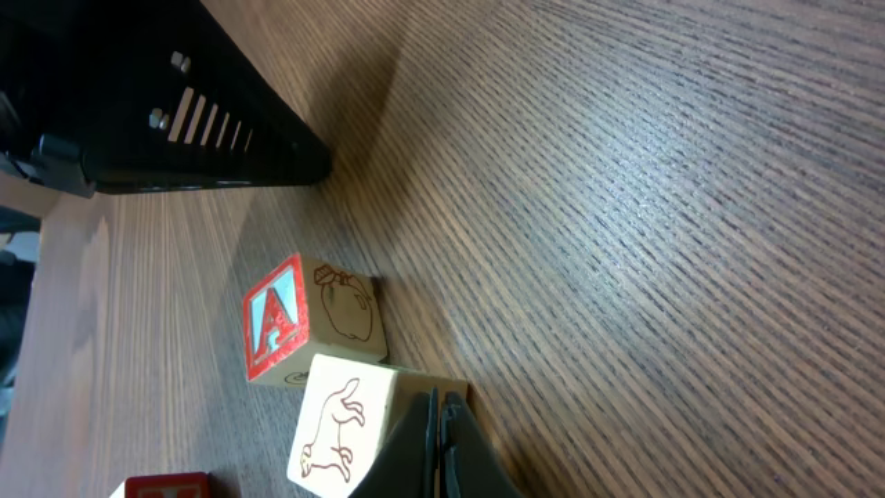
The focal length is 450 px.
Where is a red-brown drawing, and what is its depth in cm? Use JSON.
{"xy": [327, 454], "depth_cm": 9.9}
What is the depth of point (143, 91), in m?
0.135
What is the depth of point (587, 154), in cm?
11.6
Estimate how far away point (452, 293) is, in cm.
12.9
